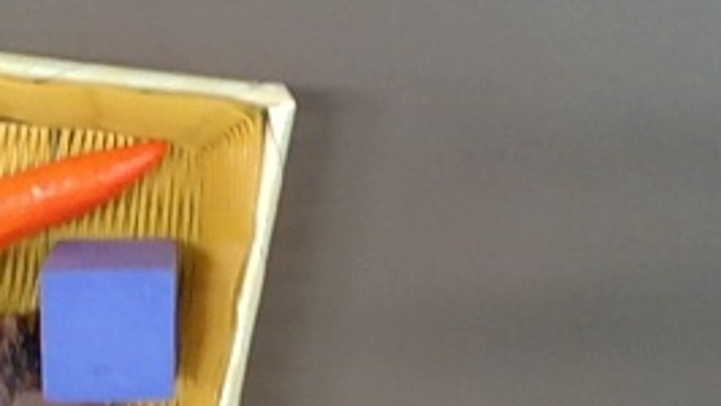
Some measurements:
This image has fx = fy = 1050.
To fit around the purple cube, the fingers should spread 59 millimetres.
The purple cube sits 465 millimetres from the camera.
